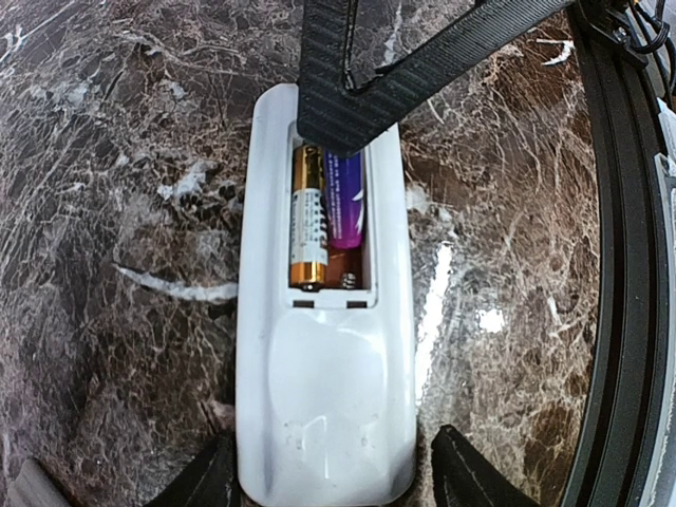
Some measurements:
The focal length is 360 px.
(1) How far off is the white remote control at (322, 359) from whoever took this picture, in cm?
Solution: Approximately 8.6 cm
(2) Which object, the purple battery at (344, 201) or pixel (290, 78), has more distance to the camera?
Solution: Pixel (290, 78)
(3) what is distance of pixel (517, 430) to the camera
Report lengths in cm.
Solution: Approximately 10.5 cm
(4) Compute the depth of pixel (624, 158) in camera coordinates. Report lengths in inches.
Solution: Approximately 5.9 in
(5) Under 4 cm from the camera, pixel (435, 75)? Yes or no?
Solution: No
